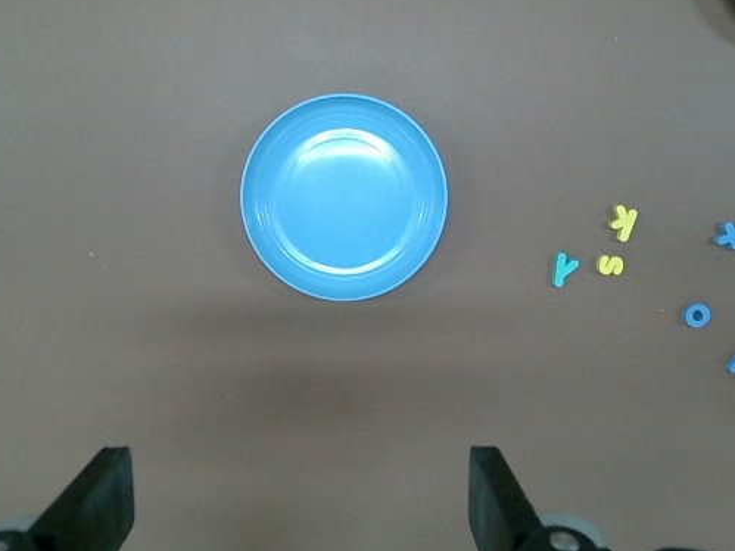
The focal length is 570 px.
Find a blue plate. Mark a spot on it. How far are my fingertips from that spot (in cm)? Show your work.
Where the fingertips would meet: pixel (303, 459), depth: about 16.4 cm
Blue plate: pixel (342, 193), depth: about 56.1 cm
Forward = object depth - fingertip depth = 56.1 - 16.4 = 39.7 cm
Right of the fingertips: about 1.4 cm
Down from the fingertips: about -11.1 cm
Total distance = sqrt(forward^2 + right^2 + down^2) = sqrt(39.7^2 + 1.4^2 + (-11.1)^2) = 41.2 cm
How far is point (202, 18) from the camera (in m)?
0.55
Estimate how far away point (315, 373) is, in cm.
59.1
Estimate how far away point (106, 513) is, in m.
0.13
